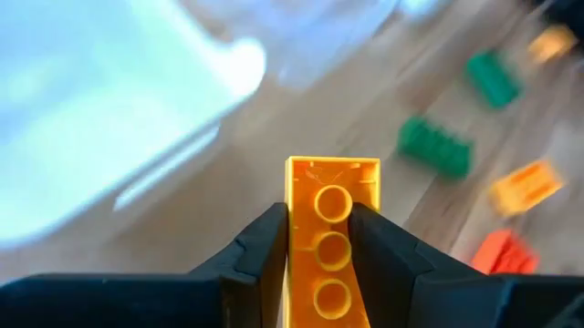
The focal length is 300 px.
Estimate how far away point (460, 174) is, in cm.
25.6
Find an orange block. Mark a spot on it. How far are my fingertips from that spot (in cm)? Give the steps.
Where the fingertips would meet: pixel (321, 218), depth ≈ 11.0 cm
Orange block: pixel (532, 183), depth ≈ 26.8 cm
Forward = object depth − fingertip depth = 26.8 − 11.0 = 15.8 cm
Right of the fingertips ≈ 20.8 cm
Down from the fingertips ≈ -0.4 cm
Total distance = √(forward² + right² + down²) = √(15.8² + 20.8² + (-0.4)²) = 26.1 cm
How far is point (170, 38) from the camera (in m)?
0.235
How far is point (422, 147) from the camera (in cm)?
25.0
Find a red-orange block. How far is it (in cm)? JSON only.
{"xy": [505, 256], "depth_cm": 22.6}
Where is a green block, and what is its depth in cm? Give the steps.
Location: (426, 142)
Edge pixels: (400, 130), (471, 165)
Apparent size = √((471 − 400)² + (165 − 130)²) = 79 px
True size ≈ 6.8 cm
Depth = focal length × true size / apparent size = 300 × 6.8 / 79 = 25.8 cm
